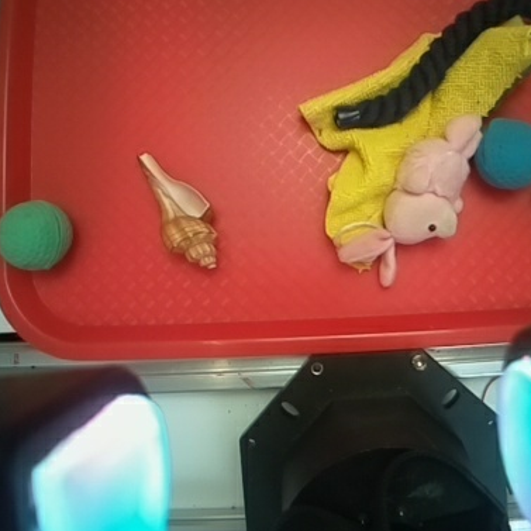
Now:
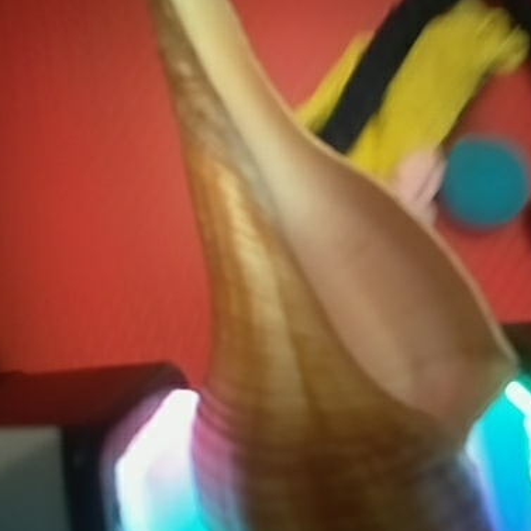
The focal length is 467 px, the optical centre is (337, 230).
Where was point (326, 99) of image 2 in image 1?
[398, 71]
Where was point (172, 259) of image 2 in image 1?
[248, 179]
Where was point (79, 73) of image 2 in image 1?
[201, 21]
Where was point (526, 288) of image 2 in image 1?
[527, 251]
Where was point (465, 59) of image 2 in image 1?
[511, 56]
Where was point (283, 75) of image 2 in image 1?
[363, 53]
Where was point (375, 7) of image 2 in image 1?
[441, 17]
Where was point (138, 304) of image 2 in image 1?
[213, 211]
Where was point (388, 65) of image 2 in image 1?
[450, 54]
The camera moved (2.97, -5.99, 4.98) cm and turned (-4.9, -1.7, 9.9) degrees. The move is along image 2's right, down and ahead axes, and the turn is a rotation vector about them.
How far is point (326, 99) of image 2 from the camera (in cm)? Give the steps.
In image 1: (398, 71)
Lens distortion: small
Without the rotation = (398, 71) rotated by (4.9, 1.7, -9.9) degrees = (382, 15)
Disparity in y = 15 - 99 = -84 px
Pixels from centre = 15 - 230 = -215 px
Depth = (focal length · move down - pixels from centre · move ahead) / disparity = (467 · (-5.99) - (-215) · 4.98) / (-84) = (-2797.33 - (-1070.7)) / (-84) = -1726.63 / (-84) = 20.6 cm
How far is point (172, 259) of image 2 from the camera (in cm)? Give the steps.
In image 1: (248, 179)
Lens distortion: small
Without the rotation = (248, 179) rotated by (4.9, 1.7, -9.9) degrees = (250, 154)
Disparity in y = 154 - 259 = -105 px
Pixels from centre = 154 - 230 = -76 px
Depth = (focal length · move down - pixels from centre · move ahead) / disparity = (467 · (-5.99) - (-76) · 4.98) / (-105) = (-2797.33 - (-378.48)) / (-105) = -2418.85 / (-105) = 23.0 cm
